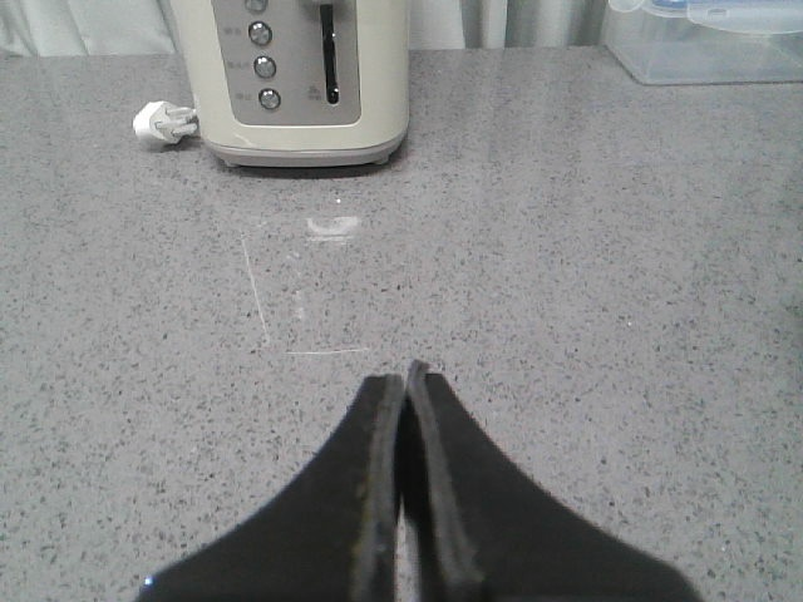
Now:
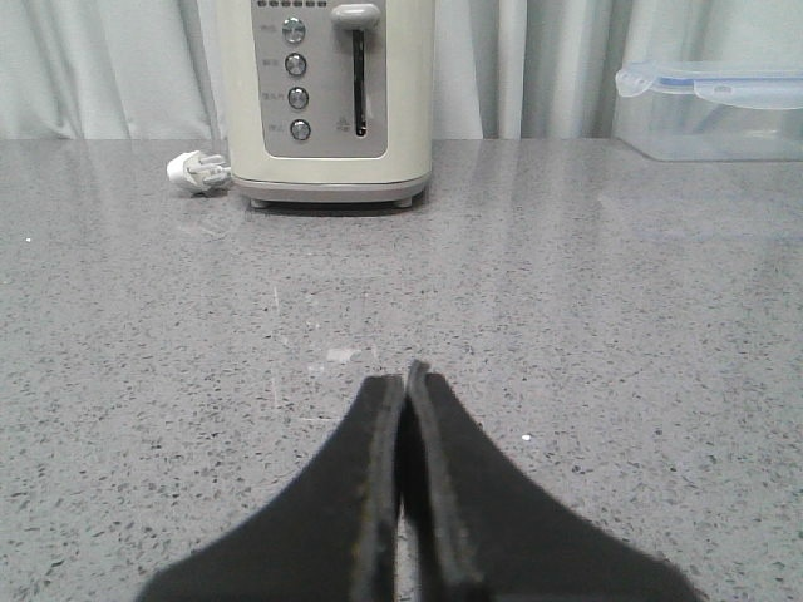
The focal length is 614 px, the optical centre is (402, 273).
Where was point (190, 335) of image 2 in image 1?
[178, 352]
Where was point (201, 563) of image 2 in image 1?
on the gripper
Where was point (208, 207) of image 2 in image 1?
[180, 167]
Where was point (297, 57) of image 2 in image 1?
[261, 25]
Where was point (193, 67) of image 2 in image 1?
out of view
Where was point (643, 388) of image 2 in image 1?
[595, 411]
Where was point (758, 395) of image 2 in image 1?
[697, 417]
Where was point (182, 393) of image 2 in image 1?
[178, 427]
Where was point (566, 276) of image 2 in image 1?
[537, 263]
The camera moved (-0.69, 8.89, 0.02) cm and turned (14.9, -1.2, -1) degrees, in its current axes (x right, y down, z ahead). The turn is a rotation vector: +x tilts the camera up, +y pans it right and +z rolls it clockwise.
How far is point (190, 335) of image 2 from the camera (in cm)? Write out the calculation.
In image 1: (178, 352)
Lens distortion: small
With the camera's turn undone = (178, 352) rotated by (-14.9, 1.2, 1) degrees = (175, 518)
Shift in y = 518 − 335 = 183 px
Pixels from centre = 518 − 273 = 245 px
Depth = (focal length × move down − pixels from centre × move ahead) / shift = (614 × 8.89 − 245 × 0.02) / 183 = (5458.46 − 4.9) / 183 = 5453.56 / 183 = 29.8 cm
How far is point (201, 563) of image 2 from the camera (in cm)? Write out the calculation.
In image 1: it moves with the camera, so can't triangulate
Estimated depth ≈ 6.2 cm
